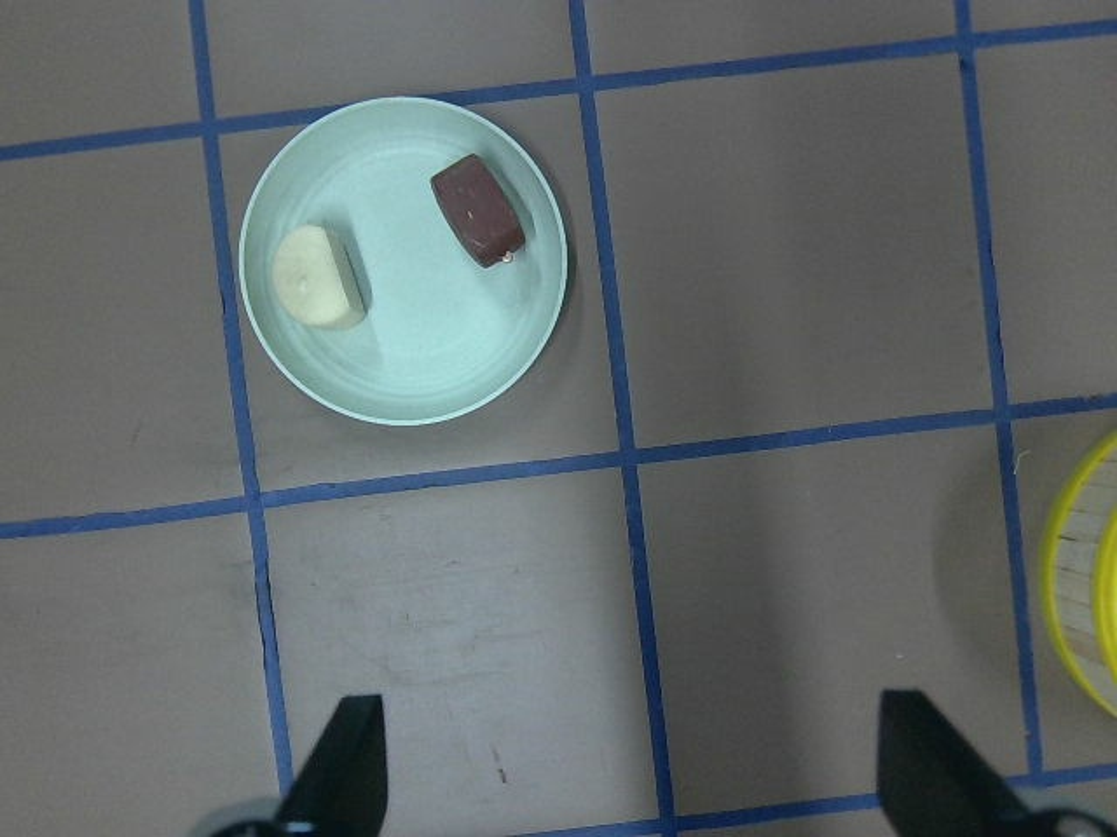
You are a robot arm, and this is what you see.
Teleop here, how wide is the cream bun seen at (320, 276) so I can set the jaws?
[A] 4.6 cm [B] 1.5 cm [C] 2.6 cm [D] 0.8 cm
[A]
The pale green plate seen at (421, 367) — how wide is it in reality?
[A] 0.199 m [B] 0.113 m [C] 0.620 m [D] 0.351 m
[A]
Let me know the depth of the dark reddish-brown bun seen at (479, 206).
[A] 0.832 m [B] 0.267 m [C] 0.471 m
[C]
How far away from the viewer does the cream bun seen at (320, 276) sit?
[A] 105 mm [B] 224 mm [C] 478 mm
[C]
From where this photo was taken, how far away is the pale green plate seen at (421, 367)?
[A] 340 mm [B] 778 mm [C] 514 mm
[C]
